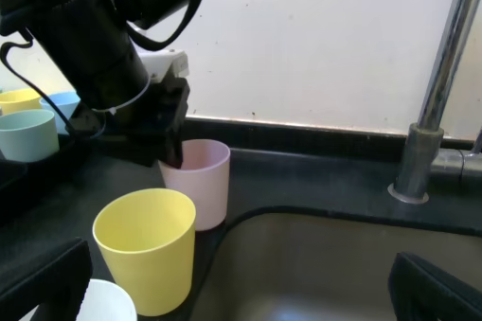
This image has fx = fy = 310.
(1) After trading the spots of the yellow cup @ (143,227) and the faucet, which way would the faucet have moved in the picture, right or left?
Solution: Left.
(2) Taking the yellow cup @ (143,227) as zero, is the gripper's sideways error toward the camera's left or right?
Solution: Right.
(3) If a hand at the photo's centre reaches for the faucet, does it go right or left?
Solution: Right.
